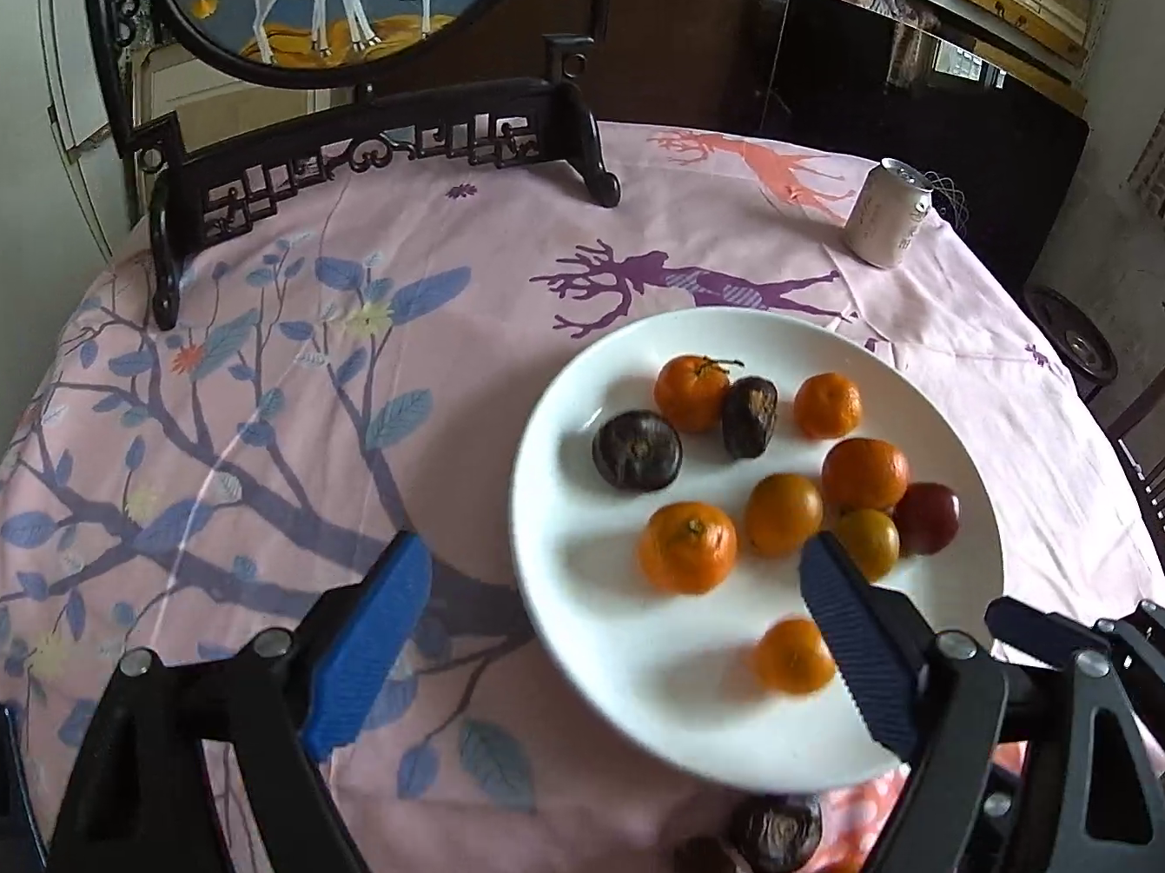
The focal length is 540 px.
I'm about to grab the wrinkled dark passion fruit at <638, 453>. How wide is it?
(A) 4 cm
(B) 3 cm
(A) 4 cm
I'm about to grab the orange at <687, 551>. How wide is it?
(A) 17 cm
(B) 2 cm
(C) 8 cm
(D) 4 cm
(D) 4 cm
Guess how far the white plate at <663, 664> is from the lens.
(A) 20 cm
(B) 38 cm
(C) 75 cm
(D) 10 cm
(A) 20 cm
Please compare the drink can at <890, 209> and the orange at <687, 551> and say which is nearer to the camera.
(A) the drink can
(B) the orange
(B) the orange
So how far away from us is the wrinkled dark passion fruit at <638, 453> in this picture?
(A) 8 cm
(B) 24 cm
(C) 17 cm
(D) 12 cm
(B) 24 cm
